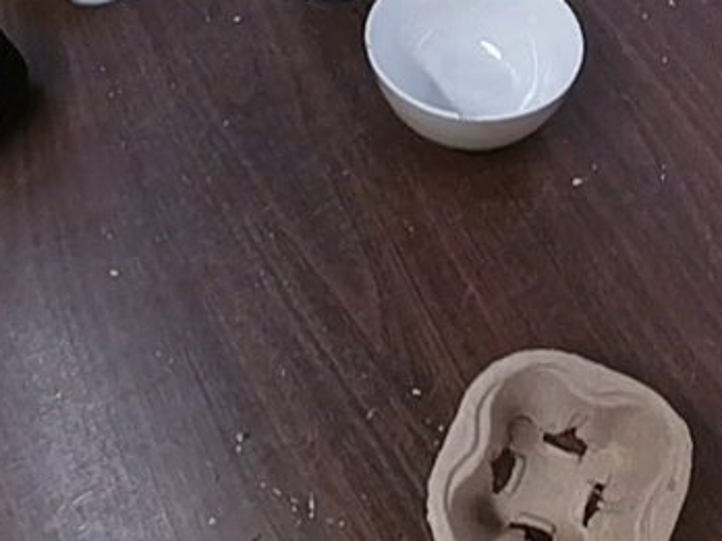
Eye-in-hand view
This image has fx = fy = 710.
Checking: how far is pixel <714, 423> from my camera right now?
[A] 158mm [B] 322mm
-> B
Verify: pixel <79, 340> has smaller depth from the camera than pixel <486, 529>.
[A] No [B] Yes
-> A
What's the z-distance of pixel <140, 318> from the camera?
[A] 836mm [B] 371mm [C] 557mm [D] 247mm
-> B
